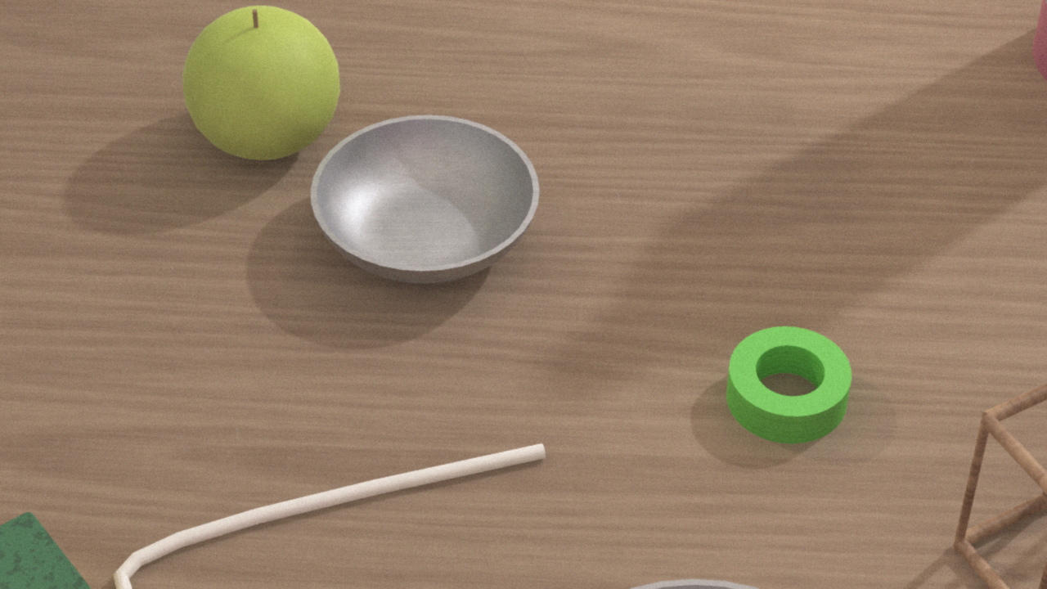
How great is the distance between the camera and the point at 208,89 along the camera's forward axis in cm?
115.0

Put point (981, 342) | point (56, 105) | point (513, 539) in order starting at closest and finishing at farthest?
point (513, 539), point (981, 342), point (56, 105)

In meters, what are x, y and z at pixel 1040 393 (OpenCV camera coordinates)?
(0.215, 0.041, 0.965)

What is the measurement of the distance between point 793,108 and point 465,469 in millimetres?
306

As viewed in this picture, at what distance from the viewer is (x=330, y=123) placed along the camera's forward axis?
1216 mm

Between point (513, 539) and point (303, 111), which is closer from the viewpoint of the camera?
point (513, 539)

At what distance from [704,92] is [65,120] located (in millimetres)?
338

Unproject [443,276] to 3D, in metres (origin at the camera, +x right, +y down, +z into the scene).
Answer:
(-0.038, -0.008, 1.102)

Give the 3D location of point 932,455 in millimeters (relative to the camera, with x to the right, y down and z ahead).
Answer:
(187, 73, 1058)

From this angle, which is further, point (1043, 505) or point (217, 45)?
point (217, 45)

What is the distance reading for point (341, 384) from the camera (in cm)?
108.6

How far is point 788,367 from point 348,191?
0.788 ft

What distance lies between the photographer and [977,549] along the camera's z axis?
102.0 cm

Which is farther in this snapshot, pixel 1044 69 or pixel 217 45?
pixel 1044 69

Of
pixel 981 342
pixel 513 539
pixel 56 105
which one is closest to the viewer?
pixel 513 539

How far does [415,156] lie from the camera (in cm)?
117.8

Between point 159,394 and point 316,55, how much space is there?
19.6 centimetres

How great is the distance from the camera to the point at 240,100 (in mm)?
1144

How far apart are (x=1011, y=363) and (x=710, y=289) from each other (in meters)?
0.148

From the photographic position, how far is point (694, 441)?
106.3cm

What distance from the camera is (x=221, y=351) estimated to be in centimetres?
110.0

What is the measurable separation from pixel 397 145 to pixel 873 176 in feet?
0.801

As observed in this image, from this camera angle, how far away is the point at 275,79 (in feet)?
3.752
